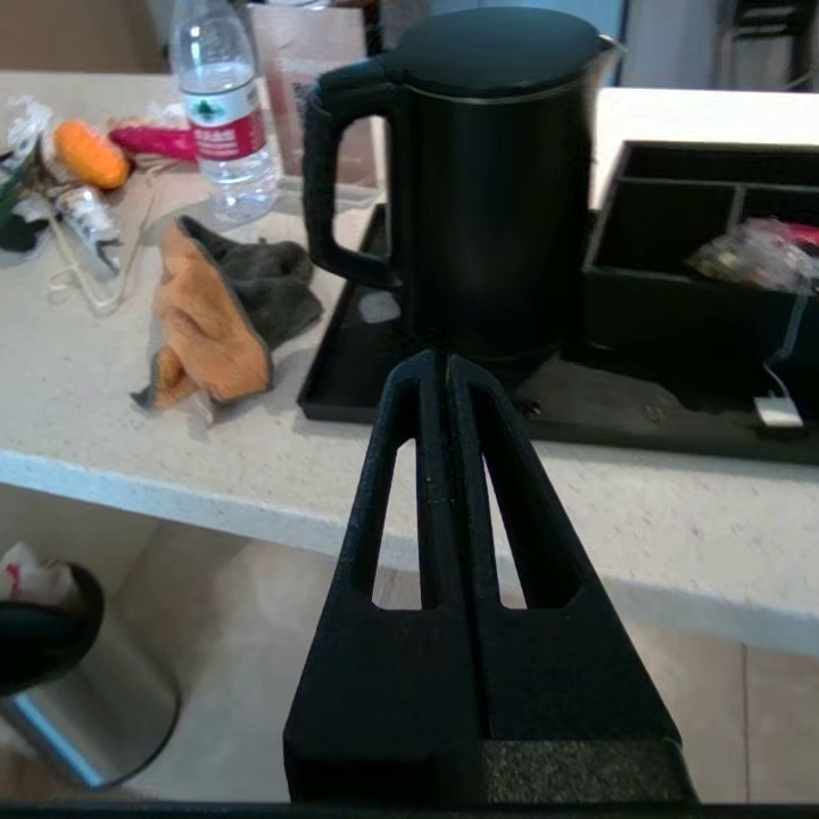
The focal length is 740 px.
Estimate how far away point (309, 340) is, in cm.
53.5
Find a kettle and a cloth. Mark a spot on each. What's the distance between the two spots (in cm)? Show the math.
Kettle: at (480, 92), depth ≈ 37.8 cm
Cloth: at (237, 305), depth ≈ 51.8 cm
Offset in the image plane ≈ 17.5 cm
Depth offset = 51.8 - 37.8 = 14.0 cm
Total distance = sqrt(offset in the image plane^2 + depth offset^2) = sqrt(17.5^2 + 14.0^2) = 22.4 cm
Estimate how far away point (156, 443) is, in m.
0.492
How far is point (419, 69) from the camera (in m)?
0.391
